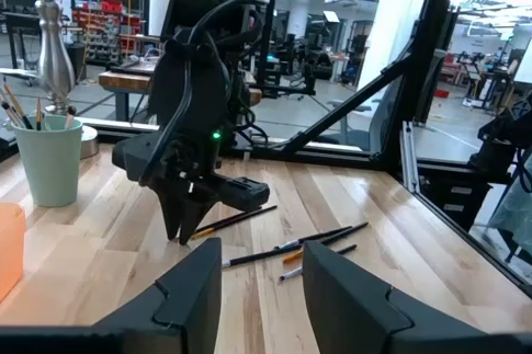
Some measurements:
- Could you tell me how long the green cup is in the real world (centimetres)? A rough figure will do. Spell it out.
- twelve centimetres
- Would the green cup go between two walls 5 centimetres apart?
- no
